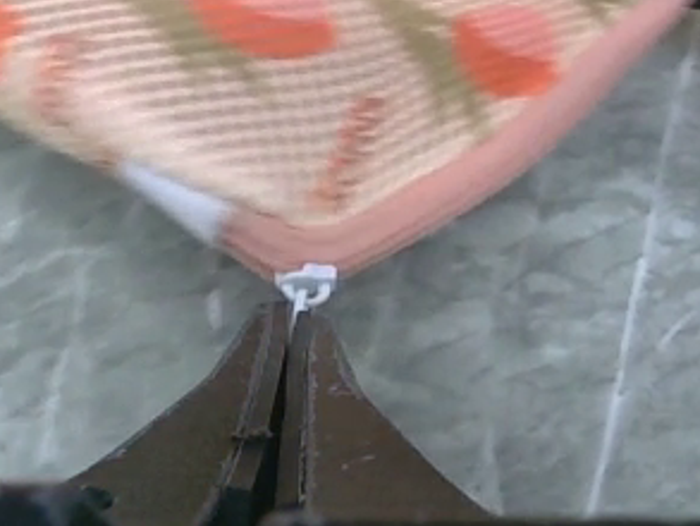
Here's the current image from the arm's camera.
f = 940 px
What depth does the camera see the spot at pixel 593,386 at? 27.8 centimetres
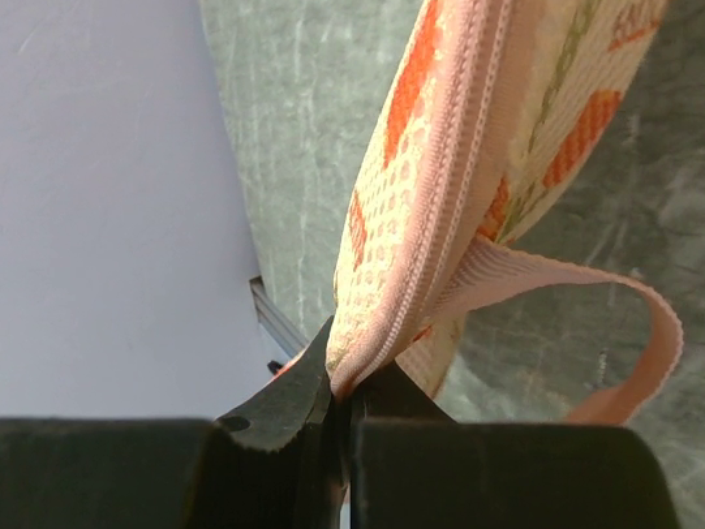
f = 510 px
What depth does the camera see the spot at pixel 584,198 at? 20.0 centimetres
